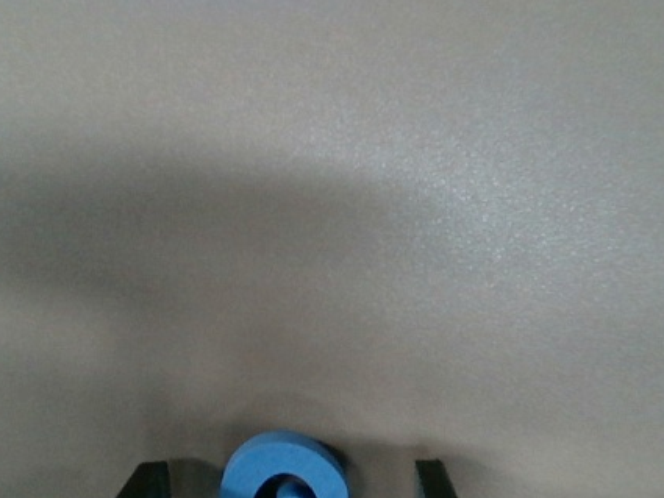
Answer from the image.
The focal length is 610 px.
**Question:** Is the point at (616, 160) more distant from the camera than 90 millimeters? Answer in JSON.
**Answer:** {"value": true}

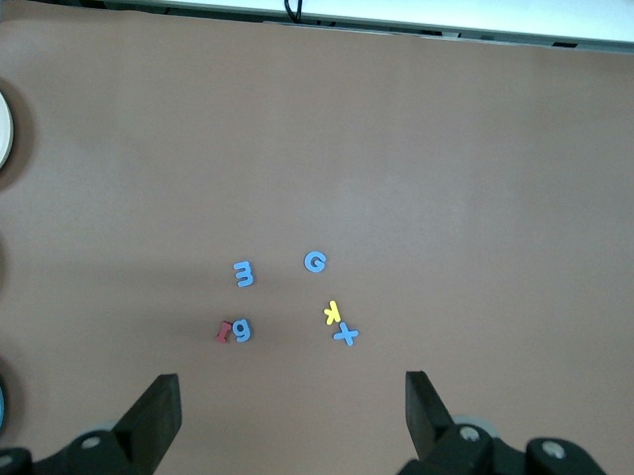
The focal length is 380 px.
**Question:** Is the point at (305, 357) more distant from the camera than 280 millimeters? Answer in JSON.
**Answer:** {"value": true}

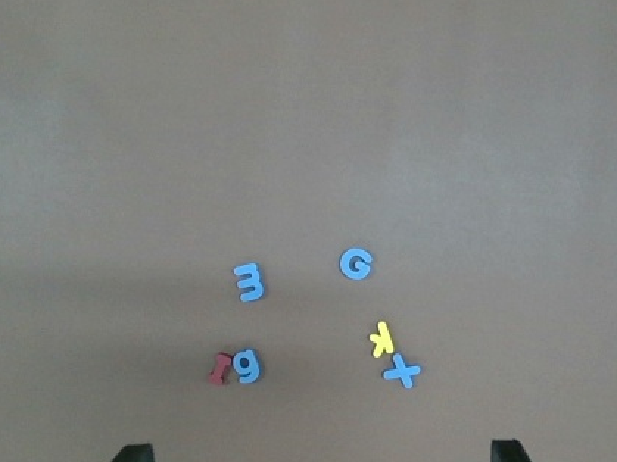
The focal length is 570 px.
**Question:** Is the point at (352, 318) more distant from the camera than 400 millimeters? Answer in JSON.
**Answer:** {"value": true}

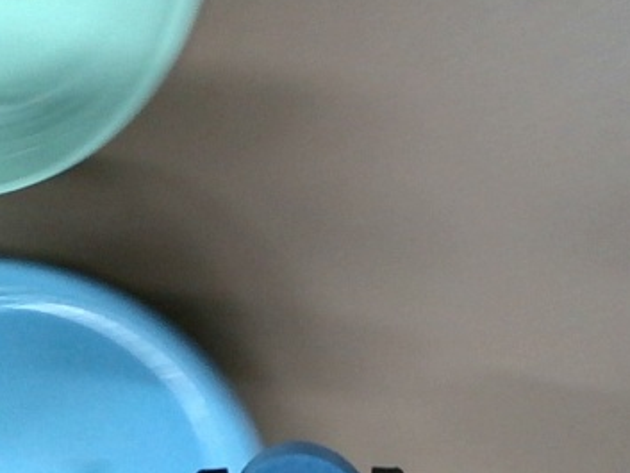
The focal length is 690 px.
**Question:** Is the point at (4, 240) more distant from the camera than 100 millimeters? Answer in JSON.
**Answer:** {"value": true}

